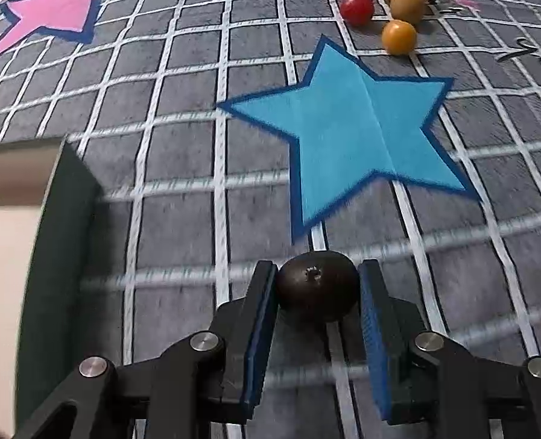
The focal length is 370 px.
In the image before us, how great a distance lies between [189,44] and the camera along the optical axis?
0.220 meters

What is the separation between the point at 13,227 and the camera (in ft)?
0.519

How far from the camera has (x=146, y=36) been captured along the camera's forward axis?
0.229 metres

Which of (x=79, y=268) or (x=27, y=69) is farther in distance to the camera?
(x=27, y=69)

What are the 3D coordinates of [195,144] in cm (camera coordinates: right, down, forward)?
(-3.7, -3.6, 17.7)

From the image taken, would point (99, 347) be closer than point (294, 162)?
Yes

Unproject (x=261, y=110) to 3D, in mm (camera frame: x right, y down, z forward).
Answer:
(-5, -56, 185)

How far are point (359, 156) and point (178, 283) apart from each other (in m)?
0.098

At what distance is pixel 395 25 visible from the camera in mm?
190

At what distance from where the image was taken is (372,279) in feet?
0.353

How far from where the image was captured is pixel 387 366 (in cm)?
7.5

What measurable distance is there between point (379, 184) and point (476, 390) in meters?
0.111

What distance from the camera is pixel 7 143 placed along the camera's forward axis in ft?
0.479

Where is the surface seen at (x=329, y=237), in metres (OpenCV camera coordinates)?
(0.024, 0.007, 0.148)

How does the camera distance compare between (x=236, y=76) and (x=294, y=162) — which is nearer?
(x=294, y=162)

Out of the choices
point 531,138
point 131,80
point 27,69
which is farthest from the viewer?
point 27,69

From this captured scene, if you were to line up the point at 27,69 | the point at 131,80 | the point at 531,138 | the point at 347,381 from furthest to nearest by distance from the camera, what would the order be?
the point at 27,69 > the point at 131,80 > the point at 531,138 > the point at 347,381

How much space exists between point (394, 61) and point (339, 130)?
0.069 m

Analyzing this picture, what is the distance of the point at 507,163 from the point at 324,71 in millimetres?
113

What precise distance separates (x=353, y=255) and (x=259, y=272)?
46mm

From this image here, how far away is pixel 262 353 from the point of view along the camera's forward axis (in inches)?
3.57

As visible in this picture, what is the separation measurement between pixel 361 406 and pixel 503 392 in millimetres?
63

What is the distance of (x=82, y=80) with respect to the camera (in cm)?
21.3
